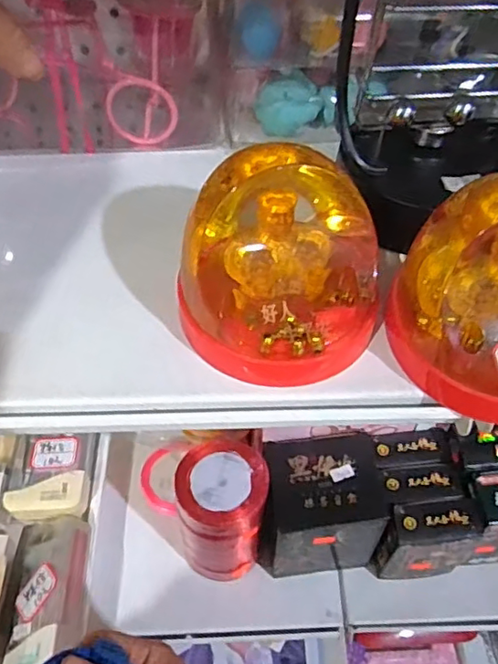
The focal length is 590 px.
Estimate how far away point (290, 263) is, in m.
0.23
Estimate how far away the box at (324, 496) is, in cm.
58.6
